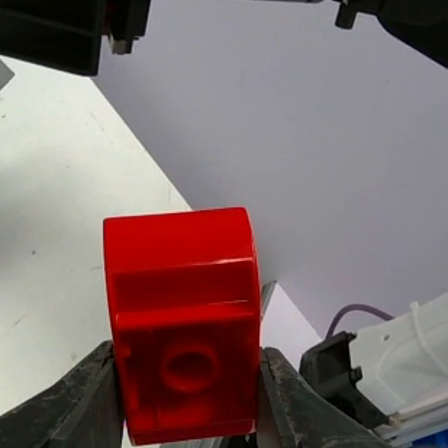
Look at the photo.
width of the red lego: 32 millimetres
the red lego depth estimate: 121 millimetres
